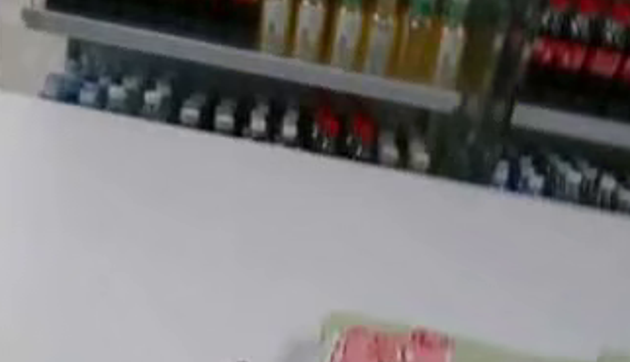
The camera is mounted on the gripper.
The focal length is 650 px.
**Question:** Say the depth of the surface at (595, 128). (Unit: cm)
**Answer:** 136.0 cm.

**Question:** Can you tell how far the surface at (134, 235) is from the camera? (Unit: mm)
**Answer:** 376 mm.

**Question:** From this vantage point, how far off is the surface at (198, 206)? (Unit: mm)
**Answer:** 427 mm.

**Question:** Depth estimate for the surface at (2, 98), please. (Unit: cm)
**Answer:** 53.6 cm.

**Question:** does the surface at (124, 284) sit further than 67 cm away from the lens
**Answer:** Nope.

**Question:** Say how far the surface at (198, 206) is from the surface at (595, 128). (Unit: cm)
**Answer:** 115.6 cm.

